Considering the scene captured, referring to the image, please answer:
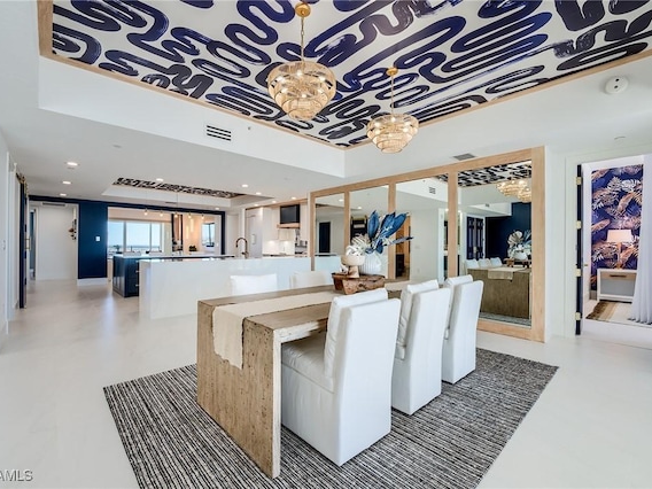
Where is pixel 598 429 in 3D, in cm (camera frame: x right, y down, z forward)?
(179, 122, 209)

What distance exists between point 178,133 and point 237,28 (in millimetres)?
1674

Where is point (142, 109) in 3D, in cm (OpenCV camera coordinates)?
(-207, -152, 349)

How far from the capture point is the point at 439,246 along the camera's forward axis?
5.30 m

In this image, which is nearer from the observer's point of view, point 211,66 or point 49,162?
point 211,66

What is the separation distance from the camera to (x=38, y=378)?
2.70m

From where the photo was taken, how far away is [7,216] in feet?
13.2

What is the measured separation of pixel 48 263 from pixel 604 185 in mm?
14293

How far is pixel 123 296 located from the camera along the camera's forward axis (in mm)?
6828

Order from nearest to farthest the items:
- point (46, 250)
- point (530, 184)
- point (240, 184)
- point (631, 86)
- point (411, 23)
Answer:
point (411, 23), point (631, 86), point (530, 184), point (240, 184), point (46, 250)

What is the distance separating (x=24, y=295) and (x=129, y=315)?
2.39 metres

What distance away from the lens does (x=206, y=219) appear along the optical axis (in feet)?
40.2

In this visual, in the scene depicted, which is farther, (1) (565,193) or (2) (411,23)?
(1) (565,193)

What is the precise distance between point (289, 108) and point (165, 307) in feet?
13.0

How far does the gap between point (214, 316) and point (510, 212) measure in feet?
14.0

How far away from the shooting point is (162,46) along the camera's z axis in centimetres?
276

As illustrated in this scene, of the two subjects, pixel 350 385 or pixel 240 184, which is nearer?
pixel 350 385

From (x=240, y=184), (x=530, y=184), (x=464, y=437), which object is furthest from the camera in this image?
(x=240, y=184)

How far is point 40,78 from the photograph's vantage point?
284cm

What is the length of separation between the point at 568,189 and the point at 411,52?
3.13m

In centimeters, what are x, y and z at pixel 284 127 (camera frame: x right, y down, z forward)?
(-66, -183, 488)

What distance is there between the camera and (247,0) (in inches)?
89.2

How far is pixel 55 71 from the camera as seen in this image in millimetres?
2921
